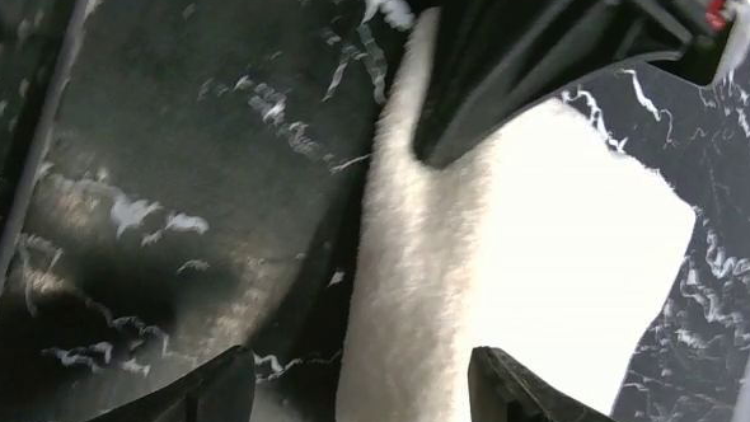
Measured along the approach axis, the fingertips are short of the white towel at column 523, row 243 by 3.2 inches.
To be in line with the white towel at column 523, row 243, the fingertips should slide 2.6 inches to the right.
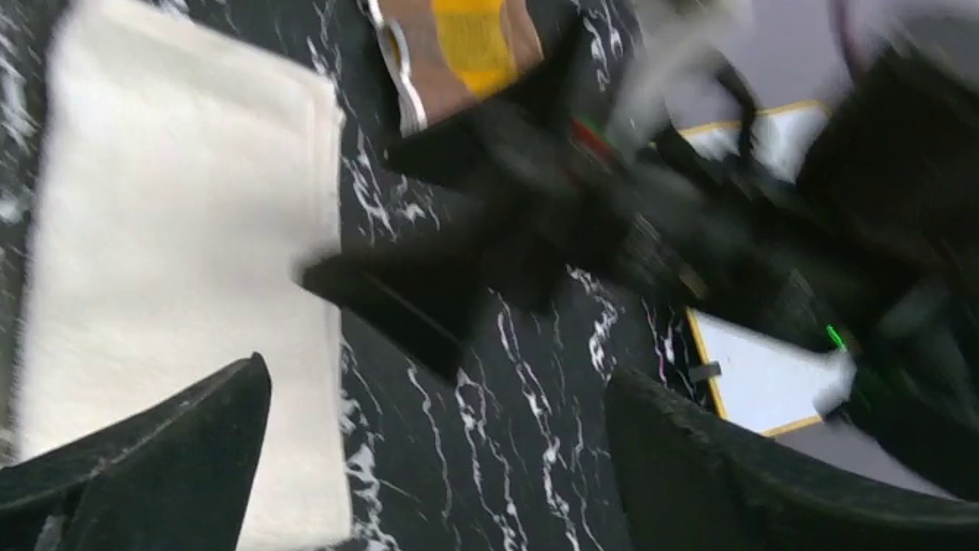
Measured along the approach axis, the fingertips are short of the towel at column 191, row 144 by 8.4 inches.
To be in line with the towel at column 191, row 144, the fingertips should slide 5.6 inches to the left.
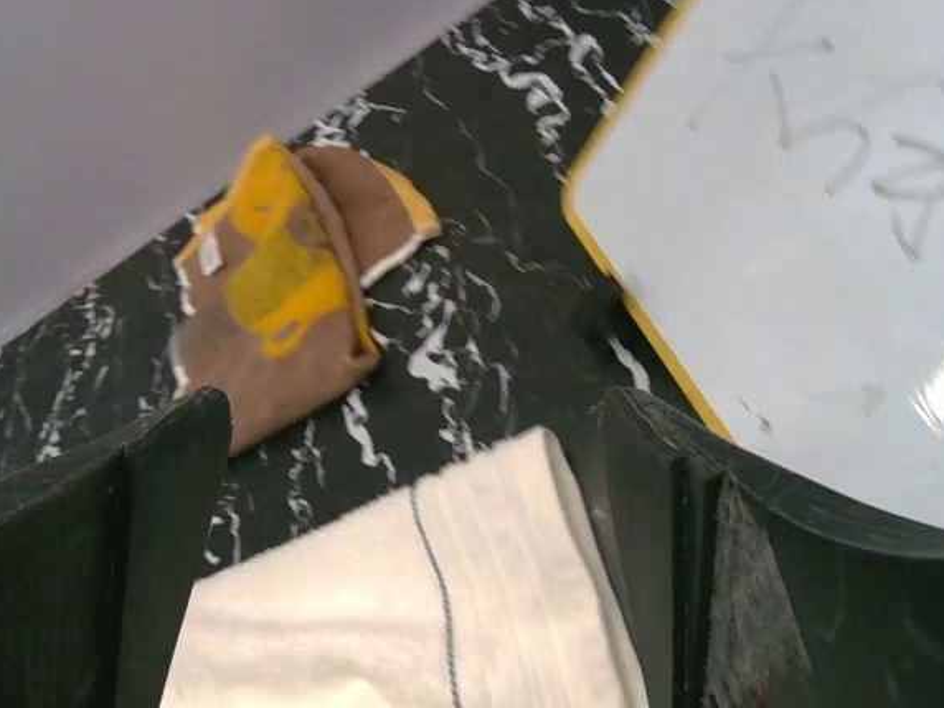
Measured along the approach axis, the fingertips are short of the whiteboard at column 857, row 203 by 3.8 inches.
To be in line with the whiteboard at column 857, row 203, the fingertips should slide 5.7 inches to the right.
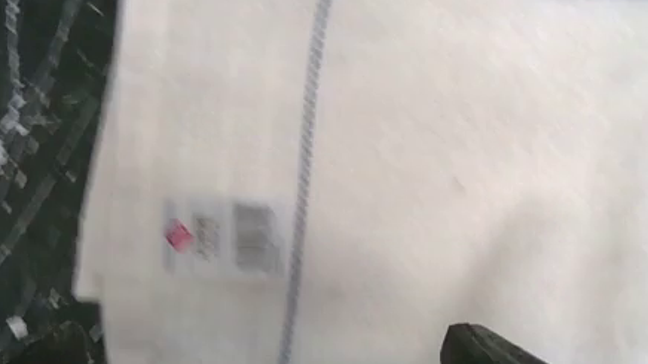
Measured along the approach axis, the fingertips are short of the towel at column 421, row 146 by 4.1 inches.
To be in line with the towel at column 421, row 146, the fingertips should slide 2.2 inches to the right.
